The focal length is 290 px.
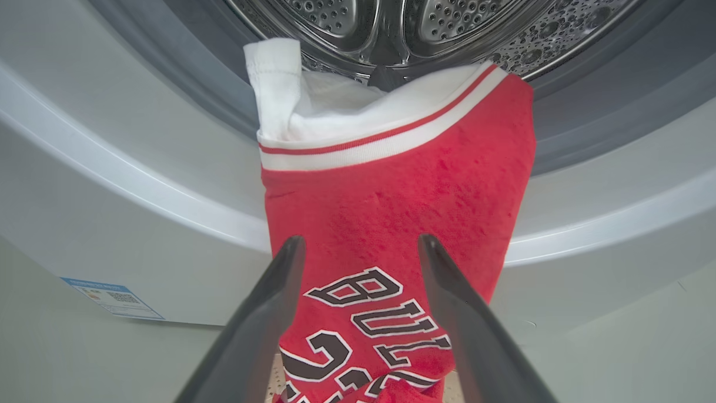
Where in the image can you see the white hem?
(345, 134)

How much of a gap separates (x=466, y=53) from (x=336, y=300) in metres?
0.40

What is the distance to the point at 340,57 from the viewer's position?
0.42 metres

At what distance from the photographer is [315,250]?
5.35 inches

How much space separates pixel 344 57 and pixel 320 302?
378 millimetres

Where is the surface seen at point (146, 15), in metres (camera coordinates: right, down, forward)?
(-0.078, -0.068, 0.103)

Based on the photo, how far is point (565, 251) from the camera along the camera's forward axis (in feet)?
0.57

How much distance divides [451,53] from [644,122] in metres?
0.34

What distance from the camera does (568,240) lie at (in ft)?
0.57

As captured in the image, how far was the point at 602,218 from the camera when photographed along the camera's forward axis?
16.5 centimetres

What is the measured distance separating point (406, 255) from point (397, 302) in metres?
0.03

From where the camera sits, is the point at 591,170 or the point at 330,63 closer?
the point at 591,170

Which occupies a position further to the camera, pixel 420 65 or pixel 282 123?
pixel 420 65

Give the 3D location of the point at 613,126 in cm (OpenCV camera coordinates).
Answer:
(11.6, -3.4, 12.7)

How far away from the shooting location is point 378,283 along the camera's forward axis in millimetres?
136

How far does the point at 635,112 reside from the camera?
0.13 metres

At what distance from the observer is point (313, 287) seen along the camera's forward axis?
0.466ft
